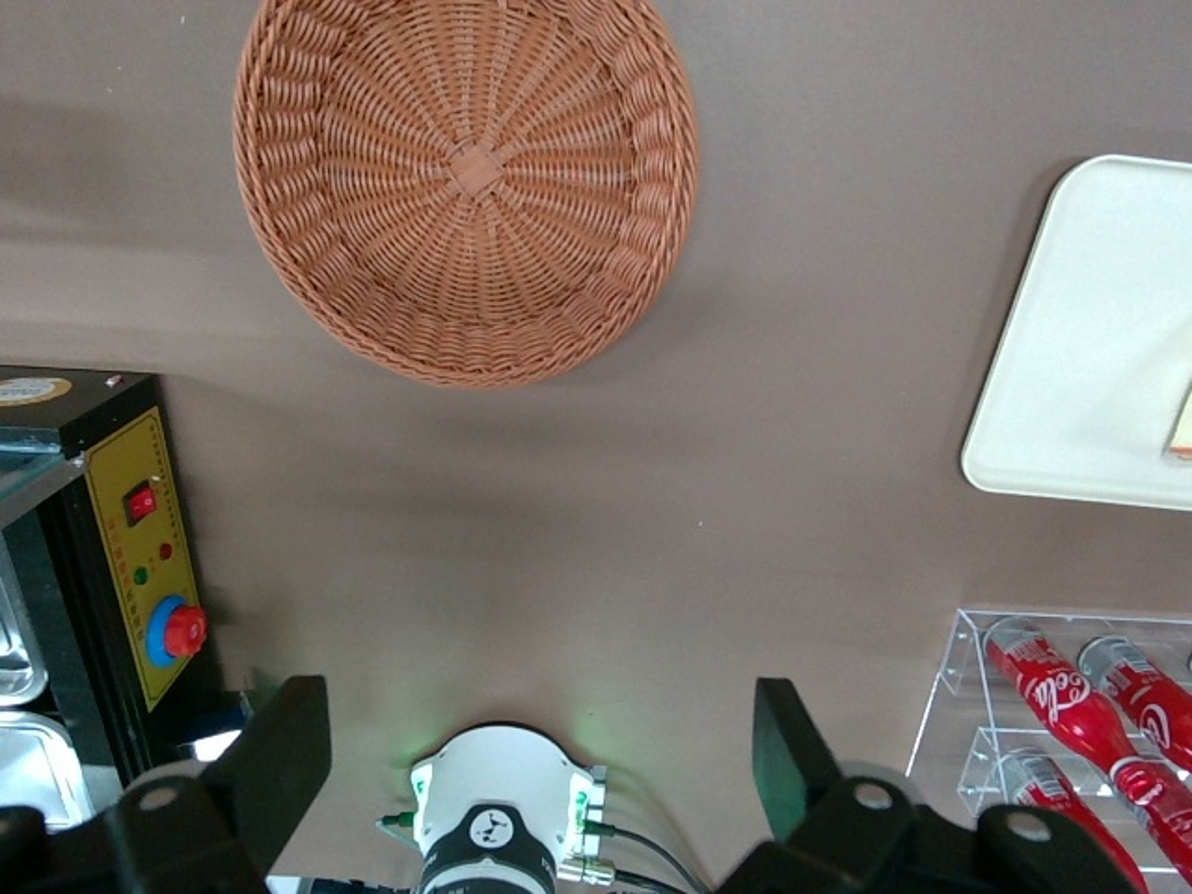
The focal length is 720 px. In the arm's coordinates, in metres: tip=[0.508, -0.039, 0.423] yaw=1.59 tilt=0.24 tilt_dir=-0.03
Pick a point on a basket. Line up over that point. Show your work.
Basket: pixel (466, 172)
Going straight down, the gripper lands at: (585, 319)
Error right in the picture ≈ -0.080 m
Error up in the picture ≈ 0.100 m
Picture right, in the arm's axes = (cos(yaw), sin(yaw)) = (cos(1.59), sin(1.59)) = (-0.019, 1.000)
Picture up, in the arm's axes = (-sin(yaw), cos(yaw)) = (-1.000, -0.019)
Move = error right × picture right + error up × picture up = -0.080 × (-0.019, 1.000) + 0.100 × (-1.000, -0.019) = (-0.098, -0.082) m
Target = tip + move = (0.508, -0.039) + (-0.098, -0.082) = (0.410, -0.121) m
Distance to move = √((-0.098)² + (-0.082)²) = 0.128 m
Lined up before moving (within 0.02 m)? 0.128 ≥ 0.02, so no
